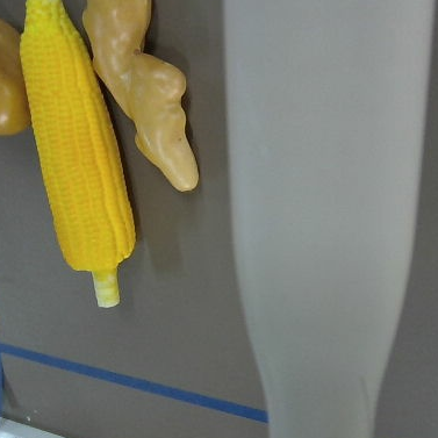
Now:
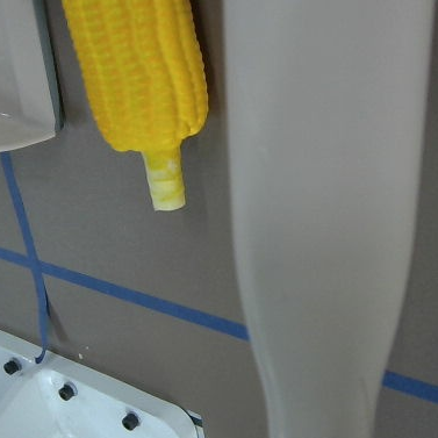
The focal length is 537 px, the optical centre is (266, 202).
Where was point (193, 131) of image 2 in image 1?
[126, 256]
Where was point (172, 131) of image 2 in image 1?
[112, 258]
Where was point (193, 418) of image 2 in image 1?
out of view
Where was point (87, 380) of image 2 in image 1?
out of view
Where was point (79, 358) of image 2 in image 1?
[27, 420]
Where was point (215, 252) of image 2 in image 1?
[139, 332]
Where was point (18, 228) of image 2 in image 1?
out of view
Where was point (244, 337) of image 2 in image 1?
[160, 393]
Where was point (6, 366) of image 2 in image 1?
out of view
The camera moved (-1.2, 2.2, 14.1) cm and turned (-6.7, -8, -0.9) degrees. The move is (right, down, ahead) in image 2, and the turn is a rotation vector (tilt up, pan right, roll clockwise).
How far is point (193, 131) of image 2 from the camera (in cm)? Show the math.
Same point in image 1: (126, 256)
Lens distortion: small
Without the rotation = (126, 256) rotated by (6.7, 8, 0.9) degrees = (204, 191)
Shift in y = 191 - 131 = 60 px
Pixels from centre = 191 - 202 = -11 px
Depth = (focal length * move down - pixels from centre * move ahead) / shift = (537 * 2.2 - (-11) * 14.1) / 60 = (1181.4 - (-155.1)) / 60 = 1336.5 / 60 = 22.3 cm
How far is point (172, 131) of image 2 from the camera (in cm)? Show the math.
Same point in image 1: (112, 258)
Lens distortion: small
Without the rotation = (112, 258) rotated by (6.7, 8, 0.9) degrees = (191, 192)
Shift in y = 192 - 131 = 61 px
Pixels from centre = 192 - 202 = -10 px
Depth = (focal length * move down - pixels from centre * move ahead) / shift = (537 * 2.2 - (-10) * 14.1) / 61 = (1181.4 - (-141)) / 61 = 1322.4 / 61 = 21.7 cm
